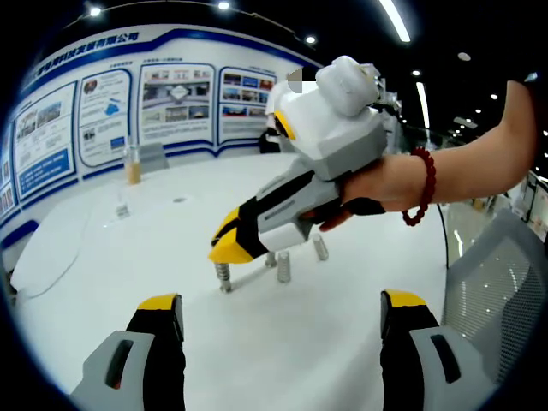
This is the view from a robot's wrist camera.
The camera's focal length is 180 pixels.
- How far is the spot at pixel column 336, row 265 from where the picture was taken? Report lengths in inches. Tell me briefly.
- About 9.8 in from the camera.
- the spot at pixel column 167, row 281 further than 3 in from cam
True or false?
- true
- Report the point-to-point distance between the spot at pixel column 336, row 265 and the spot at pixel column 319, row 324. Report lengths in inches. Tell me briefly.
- Best guess: 4.1 in.
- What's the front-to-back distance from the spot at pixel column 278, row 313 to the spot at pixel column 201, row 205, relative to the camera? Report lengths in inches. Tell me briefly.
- By about 10.1 in.
